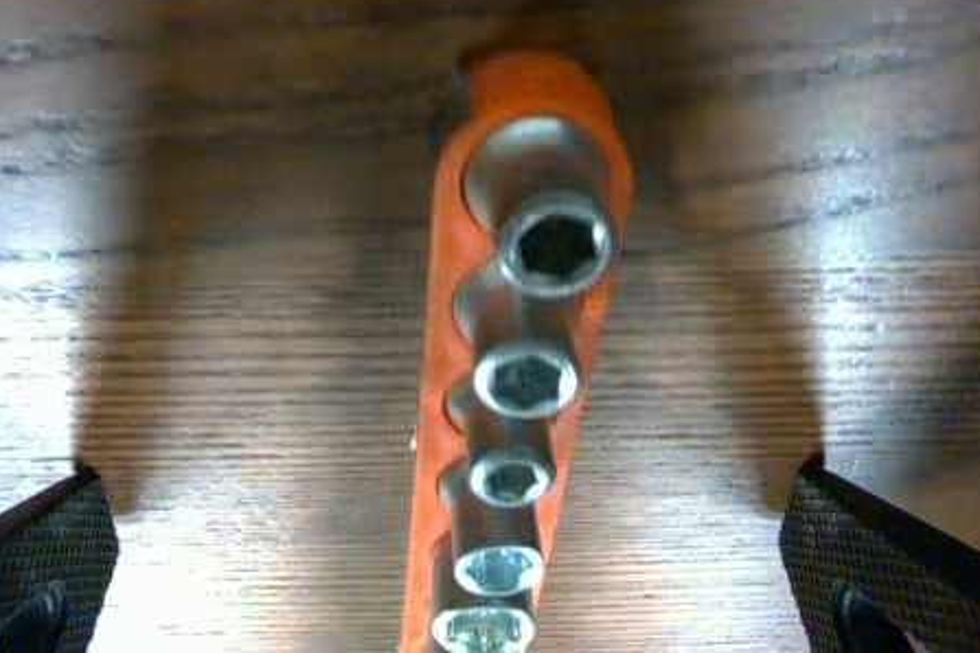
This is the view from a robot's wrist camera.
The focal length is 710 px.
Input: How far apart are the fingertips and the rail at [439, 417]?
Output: roughly 28mm
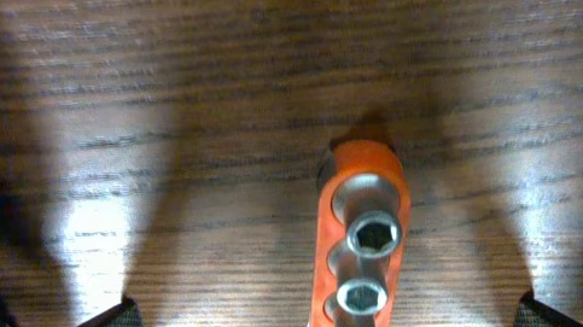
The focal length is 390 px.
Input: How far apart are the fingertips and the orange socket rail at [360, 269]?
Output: roughly 37mm
